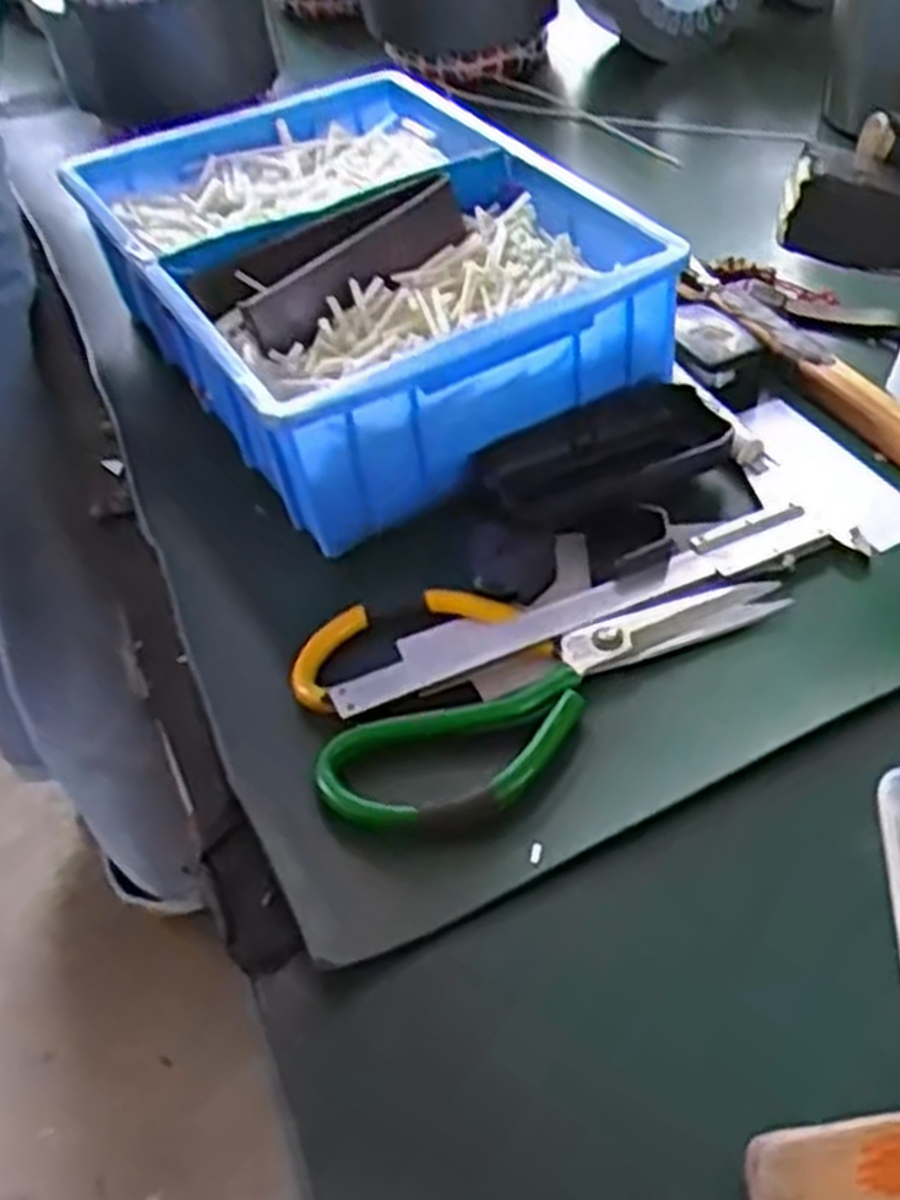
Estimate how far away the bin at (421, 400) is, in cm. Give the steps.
Edges: (248, 465), (674, 232)
True size: about 25.0 cm
Size in the image = sqrt((674 - 248)^2 + (465 - 232)^2) = 486 px
Focal length: about 1090 px
Distance from the camera = focal length * true size / size in the image = 1090 * 25.0 / 486 = 56.1 cm
